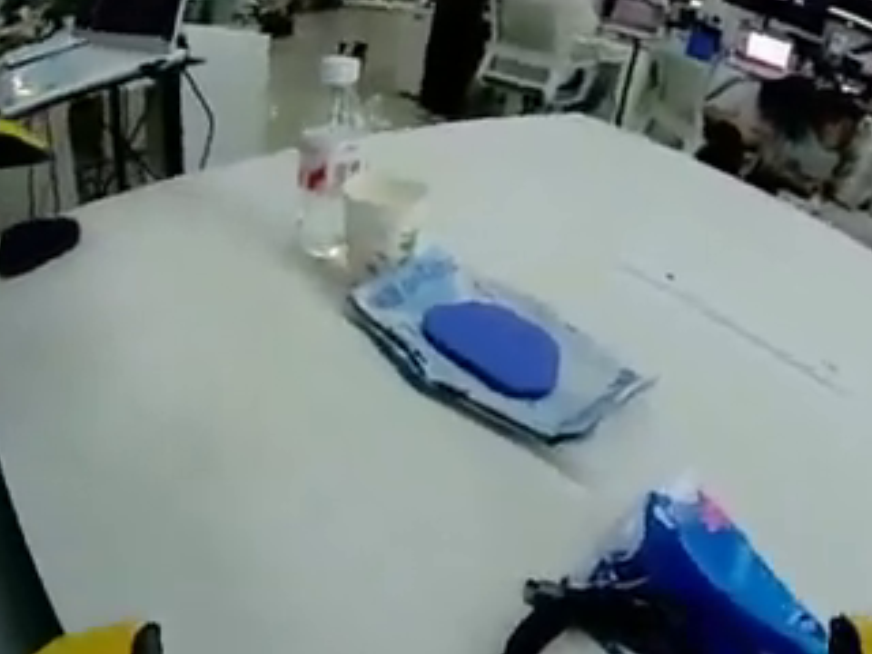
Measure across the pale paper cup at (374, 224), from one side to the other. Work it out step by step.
Actual span ≈ 5.9 cm
Edges: (344, 224), (418, 224)
Apparent span = 418 - 344 = 74 px
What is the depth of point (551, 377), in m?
0.396
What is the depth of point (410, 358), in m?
0.395
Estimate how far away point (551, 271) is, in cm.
55.0
